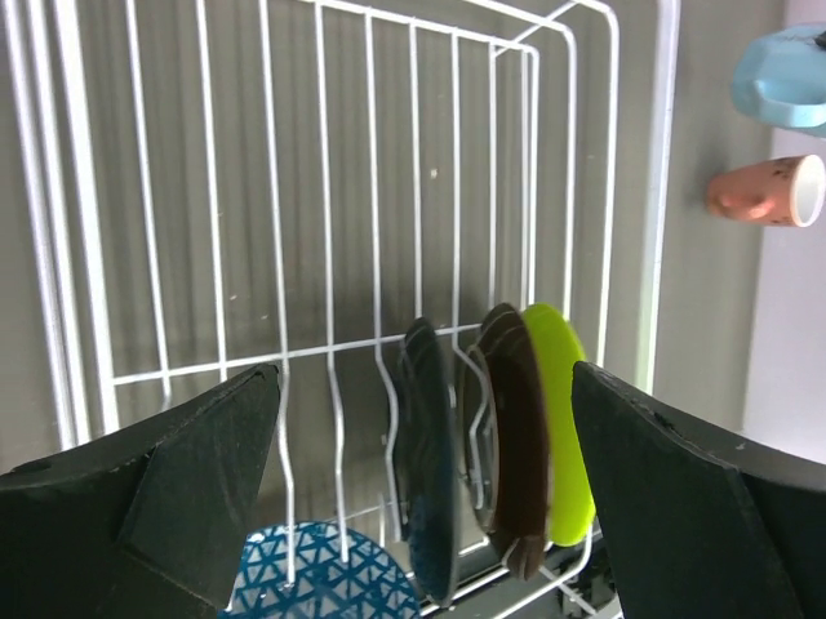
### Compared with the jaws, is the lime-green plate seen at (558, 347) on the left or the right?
right

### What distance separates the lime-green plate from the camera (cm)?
28.4 cm

